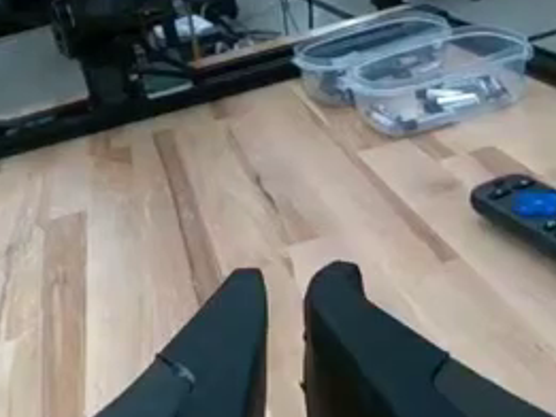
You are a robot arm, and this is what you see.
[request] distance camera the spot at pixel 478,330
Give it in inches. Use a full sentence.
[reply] Measured from the camera, the spot at pixel 478,330 is 13.8 inches away.
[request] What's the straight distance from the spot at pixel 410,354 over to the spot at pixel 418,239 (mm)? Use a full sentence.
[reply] A straight line from the spot at pixel 410,354 to the spot at pixel 418,239 would be 361 millimeters long.
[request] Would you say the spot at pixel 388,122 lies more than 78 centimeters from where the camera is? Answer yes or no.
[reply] no
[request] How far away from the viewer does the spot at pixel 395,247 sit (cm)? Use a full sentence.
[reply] The estimated depth of the spot at pixel 395,247 from the camera is 42.8 centimeters.
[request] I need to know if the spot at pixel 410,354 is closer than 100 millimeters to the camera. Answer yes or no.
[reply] yes
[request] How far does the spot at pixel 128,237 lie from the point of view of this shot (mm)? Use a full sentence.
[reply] Relative to the camera, the spot at pixel 128,237 sits at a depth of 504 millimeters.
